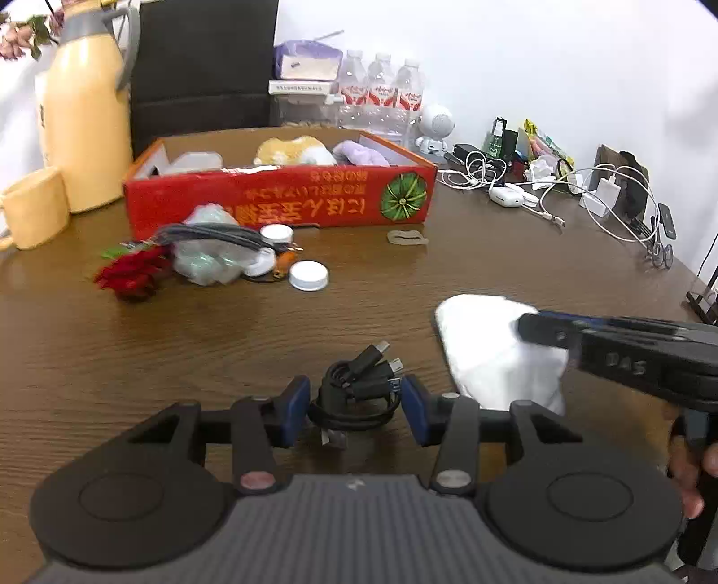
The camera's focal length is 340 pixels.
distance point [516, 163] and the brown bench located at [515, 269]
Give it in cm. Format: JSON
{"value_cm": 56.4}

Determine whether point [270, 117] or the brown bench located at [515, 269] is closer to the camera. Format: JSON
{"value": "brown bench located at [515, 269]"}

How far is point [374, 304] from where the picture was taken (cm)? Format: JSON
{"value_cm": 25.4}

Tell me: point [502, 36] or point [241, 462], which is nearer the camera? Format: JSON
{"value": "point [241, 462]"}

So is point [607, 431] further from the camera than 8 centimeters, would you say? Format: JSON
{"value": true}

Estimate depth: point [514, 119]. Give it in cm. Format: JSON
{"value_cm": 72.3}

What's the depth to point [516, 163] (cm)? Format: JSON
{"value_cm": 73.6}

